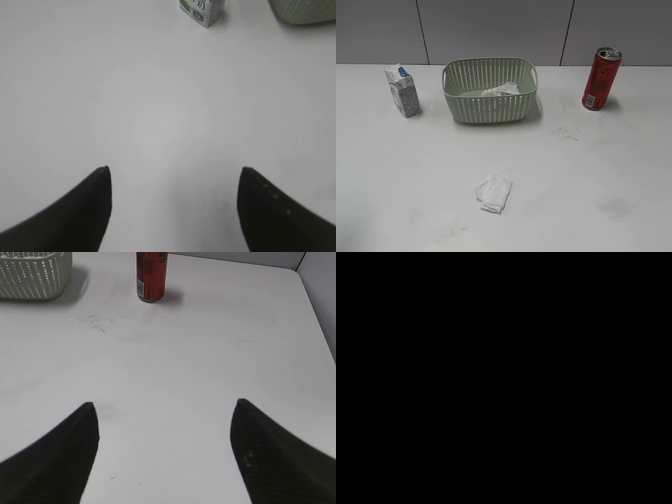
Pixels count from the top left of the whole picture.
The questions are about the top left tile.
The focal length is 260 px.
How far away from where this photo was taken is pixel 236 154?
36.7 centimetres

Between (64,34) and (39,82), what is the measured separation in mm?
91

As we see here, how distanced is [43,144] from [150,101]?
17.3 cm

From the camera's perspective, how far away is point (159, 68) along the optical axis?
40.6 centimetres

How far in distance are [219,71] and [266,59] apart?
7.4 cm

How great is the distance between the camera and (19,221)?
0.36 metres

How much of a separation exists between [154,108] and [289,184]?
217mm

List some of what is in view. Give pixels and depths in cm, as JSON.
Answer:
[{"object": "basket", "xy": [305, 10], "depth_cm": 36.8}]

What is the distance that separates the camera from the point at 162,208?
35.7 cm

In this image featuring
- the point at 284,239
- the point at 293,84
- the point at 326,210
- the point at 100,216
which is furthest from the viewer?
the point at 293,84

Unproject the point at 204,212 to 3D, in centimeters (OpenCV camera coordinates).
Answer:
(4.8, 12.9, 35.2)

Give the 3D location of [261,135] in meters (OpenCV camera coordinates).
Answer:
(0.131, 0.025, 0.371)

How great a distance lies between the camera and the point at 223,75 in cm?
39.5

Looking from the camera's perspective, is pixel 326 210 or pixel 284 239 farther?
pixel 326 210

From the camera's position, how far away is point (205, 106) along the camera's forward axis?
0.39 m

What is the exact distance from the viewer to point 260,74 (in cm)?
39.2

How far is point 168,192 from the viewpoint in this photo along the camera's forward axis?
0.36m

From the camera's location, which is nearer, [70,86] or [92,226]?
[92,226]
